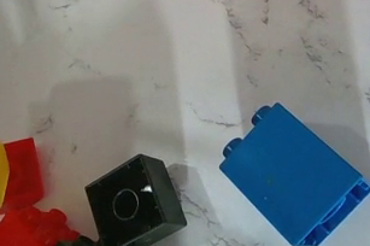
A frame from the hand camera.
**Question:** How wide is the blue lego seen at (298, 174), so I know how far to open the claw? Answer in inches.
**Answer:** 1.2

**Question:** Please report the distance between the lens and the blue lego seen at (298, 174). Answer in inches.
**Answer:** 6.1

